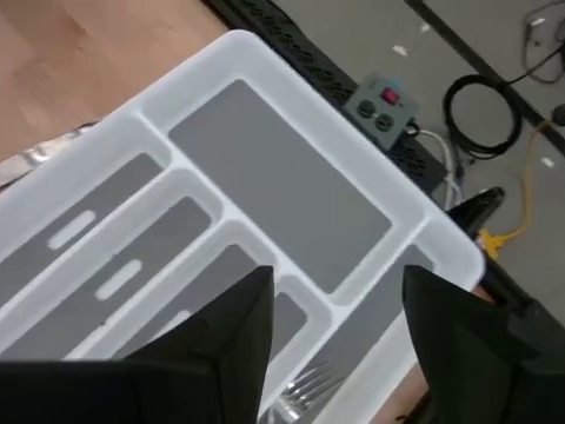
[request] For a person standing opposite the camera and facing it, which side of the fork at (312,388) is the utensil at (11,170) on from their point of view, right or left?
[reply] right
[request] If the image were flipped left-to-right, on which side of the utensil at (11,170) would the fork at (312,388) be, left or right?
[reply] left
